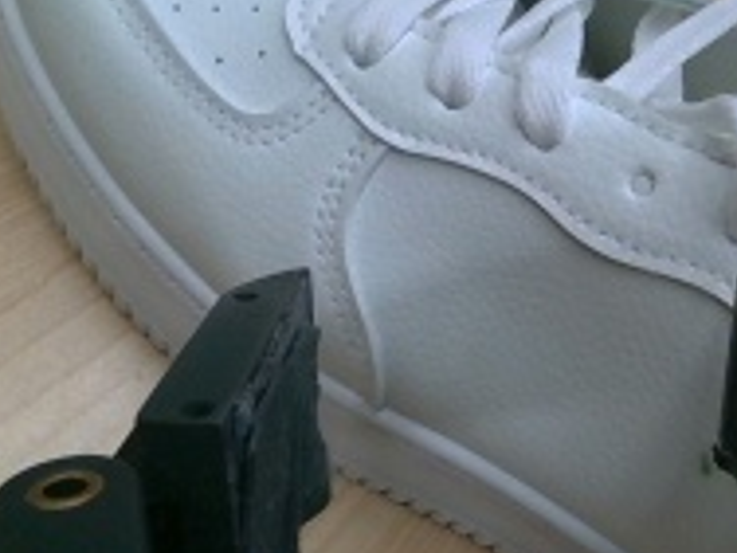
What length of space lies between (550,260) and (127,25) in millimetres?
83

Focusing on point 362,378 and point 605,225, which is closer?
point 605,225

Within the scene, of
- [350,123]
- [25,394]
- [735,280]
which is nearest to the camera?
[735,280]

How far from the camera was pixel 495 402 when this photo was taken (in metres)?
0.141

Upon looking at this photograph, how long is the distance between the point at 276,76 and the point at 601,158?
0.055 meters

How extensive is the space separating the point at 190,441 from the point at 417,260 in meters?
0.072

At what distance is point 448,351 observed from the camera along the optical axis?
5.54 inches

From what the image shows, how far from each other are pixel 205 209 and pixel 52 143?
1.53 inches

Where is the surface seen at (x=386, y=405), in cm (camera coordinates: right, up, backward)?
(0.3, -2.3, -15.1)

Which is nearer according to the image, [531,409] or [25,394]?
[531,409]

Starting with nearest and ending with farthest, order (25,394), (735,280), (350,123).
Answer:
(735,280) < (350,123) < (25,394)

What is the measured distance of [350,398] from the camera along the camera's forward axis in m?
0.152

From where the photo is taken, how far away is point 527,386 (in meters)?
0.138

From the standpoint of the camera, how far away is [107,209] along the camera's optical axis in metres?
0.162

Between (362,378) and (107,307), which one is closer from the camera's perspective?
(362,378)

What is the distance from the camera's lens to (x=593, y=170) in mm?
125

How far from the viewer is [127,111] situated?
5.99 inches

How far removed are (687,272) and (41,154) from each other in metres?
0.124

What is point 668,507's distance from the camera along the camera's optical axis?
134mm

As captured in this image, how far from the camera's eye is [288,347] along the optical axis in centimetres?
9.0

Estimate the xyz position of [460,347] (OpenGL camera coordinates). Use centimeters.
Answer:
(1.5, -1.2, -14.0)

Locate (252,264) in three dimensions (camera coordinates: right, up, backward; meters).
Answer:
(-0.019, 0.002, -0.148)
